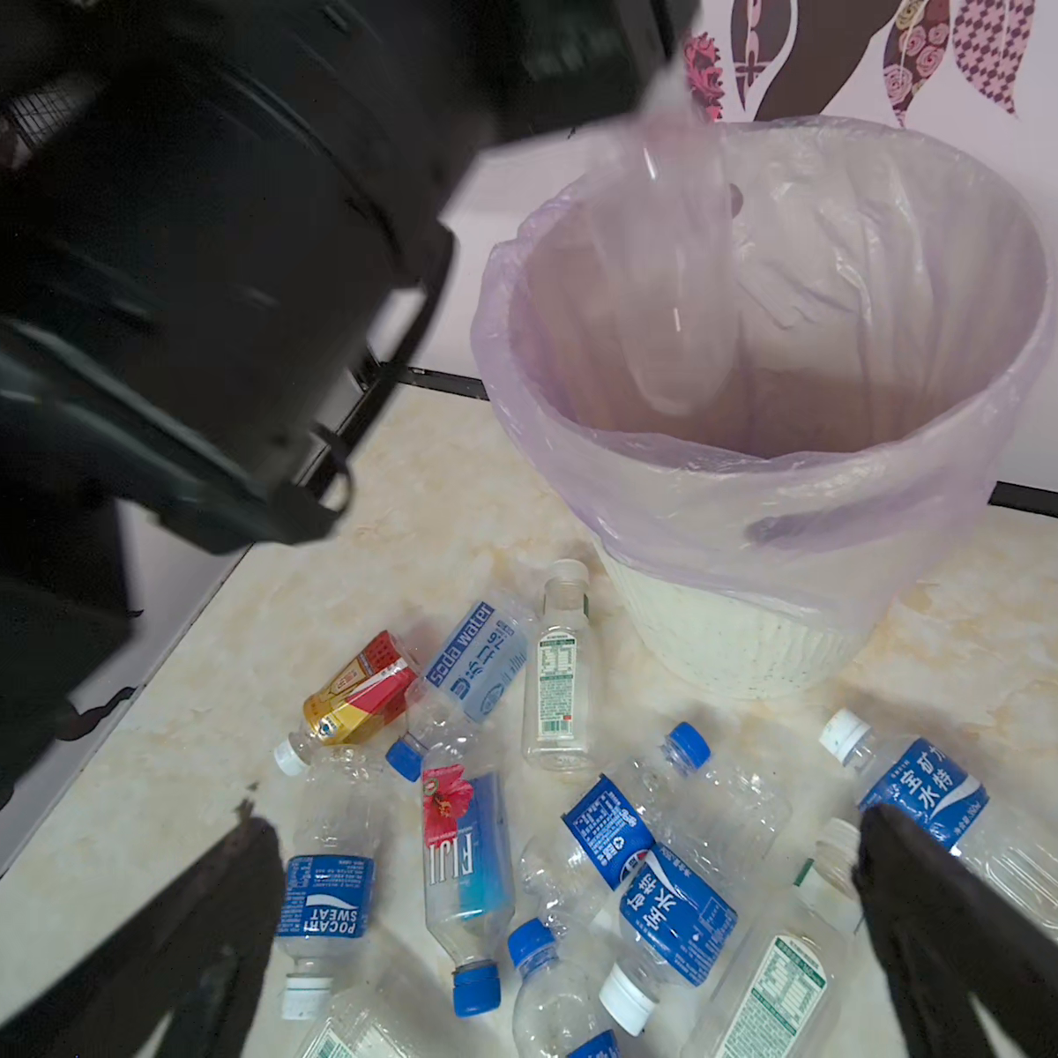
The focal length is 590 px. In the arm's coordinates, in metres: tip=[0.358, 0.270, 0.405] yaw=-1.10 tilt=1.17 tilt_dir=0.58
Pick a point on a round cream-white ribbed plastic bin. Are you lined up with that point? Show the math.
Round cream-white ribbed plastic bin: pixel (735, 641)
Where the gripper would land, going straight down: (697, 975)
Offset right in the image ≈ 0.051 m
Offset up in the image ≈ 0.153 m
Image right, in the arm's axes = (cos(yaw), sin(yaw)) = (cos(-1.10), sin(-1.10)) = (0.454, -0.891)
Image up, in the arm's axes = (-sin(yaw), cos(yaw)) = (0.891, 0.454)
Move = offset right * image right + offset up * image up = 0.051 * (0.454, -0.891) + 0.153 * (0.891, 0.454) = (0.159, 0.024) m
Target = tip + move = (0.358, 0.270) + (0.159, 0.024) = (0.517, 0.294) m
Distance to move = sqrt(0.159^2 + 0.024^2) = 0.161 m
Lined up (within 0.02 m)? 0.161 >= 0.02, so no
